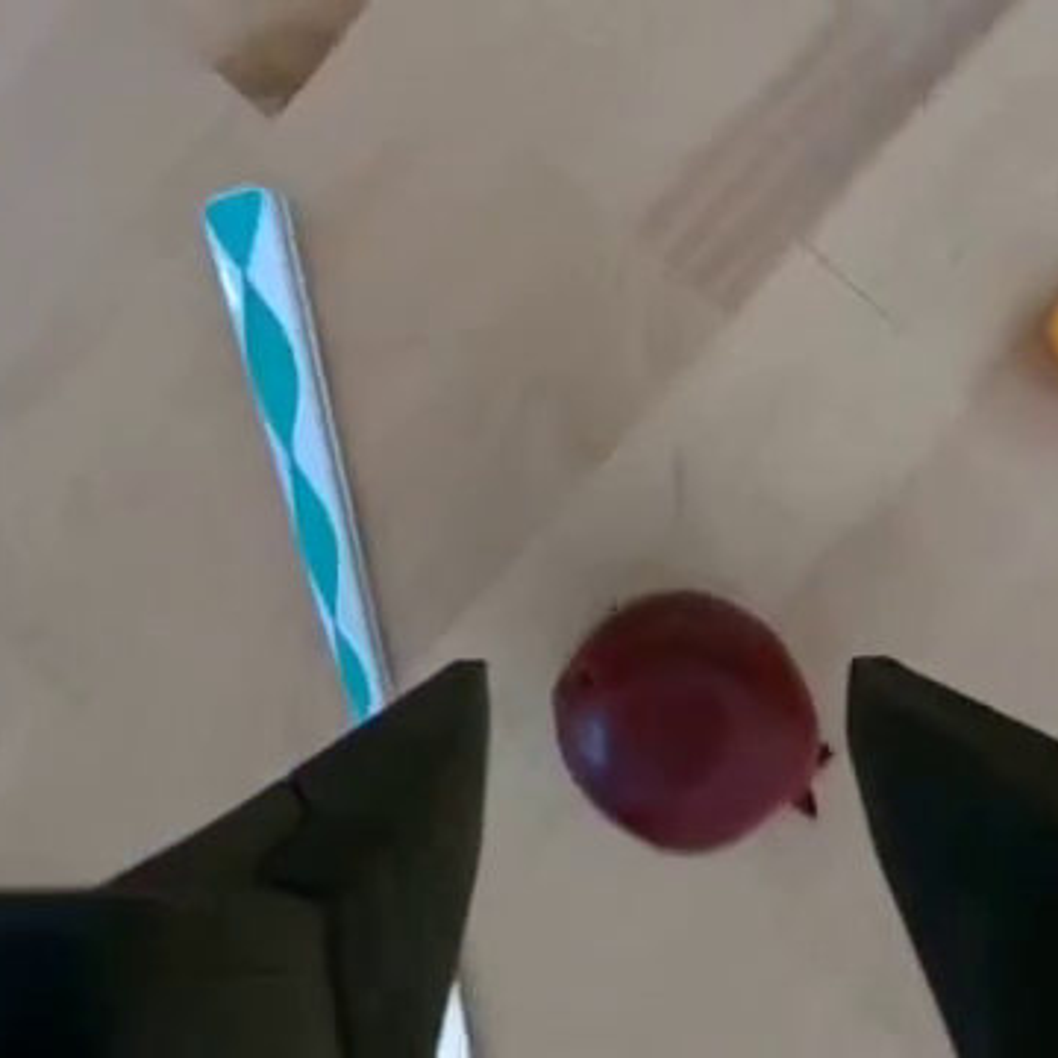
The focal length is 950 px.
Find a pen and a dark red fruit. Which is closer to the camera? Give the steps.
Pen: at (292, 436), depth ≈ 19.0 cm
Dark red fruit: at (686, 721), depth ≈ 16.1 cm
Depths: 16.1 < 19.0
Answer: dark red fruit
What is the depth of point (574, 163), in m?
0.188
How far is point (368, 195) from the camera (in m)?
0.191
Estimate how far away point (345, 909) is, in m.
0.060
